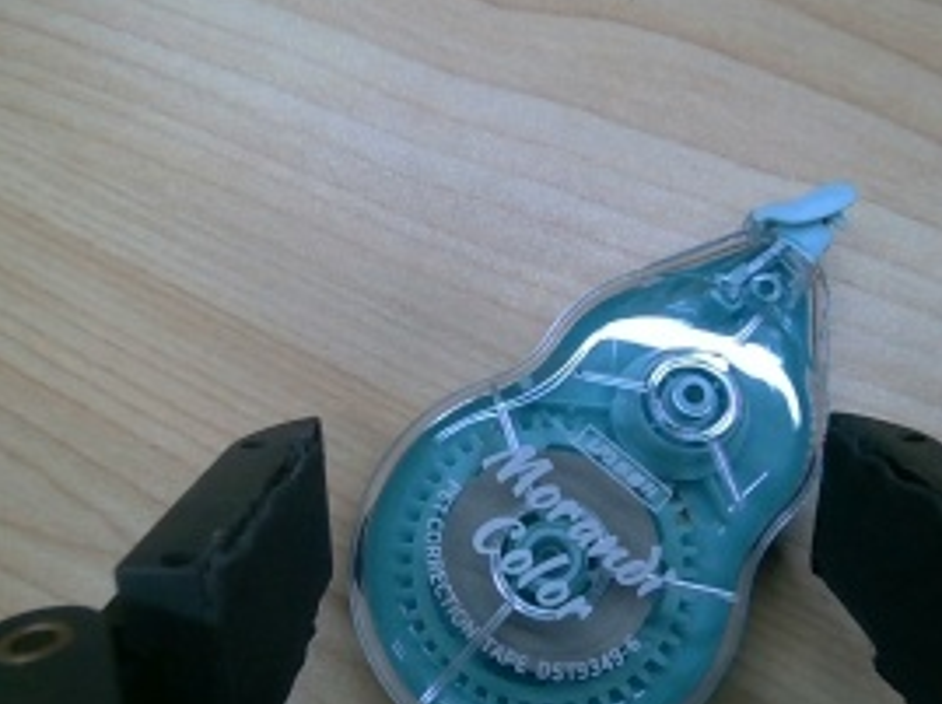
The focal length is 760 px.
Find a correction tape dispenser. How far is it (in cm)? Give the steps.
Position in the image: (586, 495)
Opposite edges: (477, 388), (779, 528)
Size in the image = √((779 − 477)² + (528 − 388)²) = 333 px
Real size ≈ 4.2 cm
Depth = focal length × real size ÷ size in the image = 760 × 4.2 ÷ 333 = 9.6 cm
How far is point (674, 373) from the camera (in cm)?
9.8
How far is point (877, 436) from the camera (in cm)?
8.3
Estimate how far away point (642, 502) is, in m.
0.097
